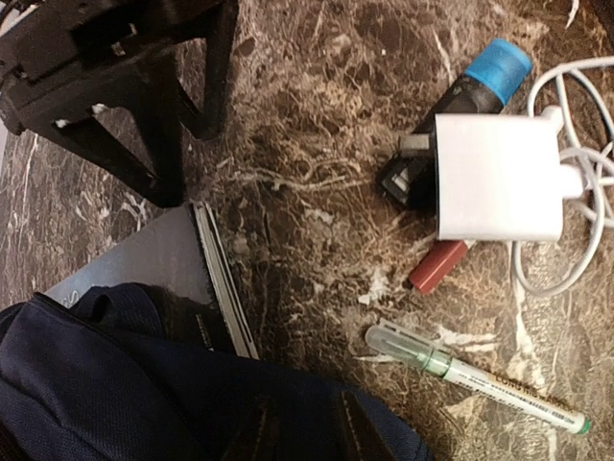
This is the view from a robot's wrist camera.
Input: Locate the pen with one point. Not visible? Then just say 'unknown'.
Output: (470, 369)
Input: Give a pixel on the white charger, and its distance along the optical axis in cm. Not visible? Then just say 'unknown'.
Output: (500, 178), 10.5 cm
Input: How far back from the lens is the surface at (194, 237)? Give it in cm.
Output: The estimated depth of the surface at (194, 237) from the camera is 19.1 cm.
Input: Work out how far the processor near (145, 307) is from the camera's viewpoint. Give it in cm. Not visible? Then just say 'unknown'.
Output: unknown
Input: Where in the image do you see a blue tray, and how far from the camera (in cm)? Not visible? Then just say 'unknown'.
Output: unknown
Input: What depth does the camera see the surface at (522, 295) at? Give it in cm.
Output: The z-distance from the camera to the surface at (522, 295) is 13.1 cm.
